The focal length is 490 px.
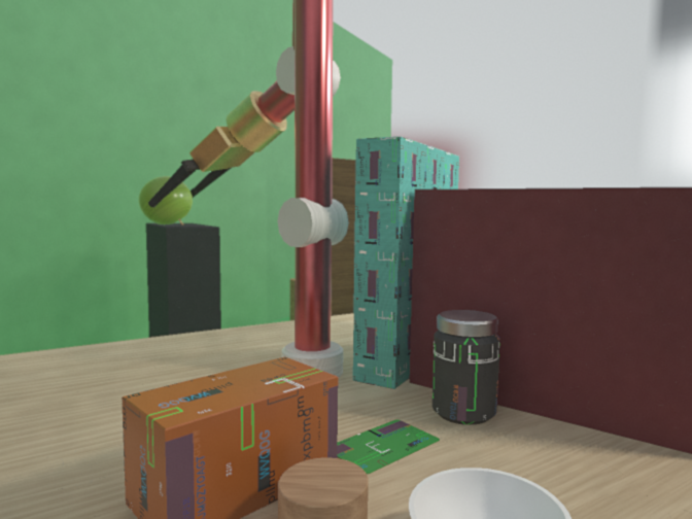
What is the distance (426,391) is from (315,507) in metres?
0.274

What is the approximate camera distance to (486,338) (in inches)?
17.21

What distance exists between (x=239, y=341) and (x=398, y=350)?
29.1 cm

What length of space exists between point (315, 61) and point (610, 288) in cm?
37.3

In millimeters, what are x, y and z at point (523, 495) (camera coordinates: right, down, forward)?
(109, 145, 292)

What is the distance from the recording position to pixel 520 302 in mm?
467

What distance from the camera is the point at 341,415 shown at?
0.468m

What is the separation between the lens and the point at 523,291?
464 millimetres

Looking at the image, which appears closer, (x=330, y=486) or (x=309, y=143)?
(x=330, y=486)

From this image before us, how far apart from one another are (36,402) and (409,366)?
0.385m

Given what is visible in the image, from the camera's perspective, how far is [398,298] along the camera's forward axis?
0.525 m

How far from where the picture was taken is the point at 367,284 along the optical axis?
1.776 ft

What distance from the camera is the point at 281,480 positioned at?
302 millimetres

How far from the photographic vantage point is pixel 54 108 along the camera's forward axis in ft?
7.785

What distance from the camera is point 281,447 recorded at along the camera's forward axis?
1.086ft

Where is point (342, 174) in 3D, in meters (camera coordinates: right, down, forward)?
(-0.016, -0.460, 2.653)

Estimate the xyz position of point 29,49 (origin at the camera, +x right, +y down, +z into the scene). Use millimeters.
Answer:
(-1399, -930, 2269)

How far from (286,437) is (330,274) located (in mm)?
252

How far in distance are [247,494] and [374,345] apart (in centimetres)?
25.2
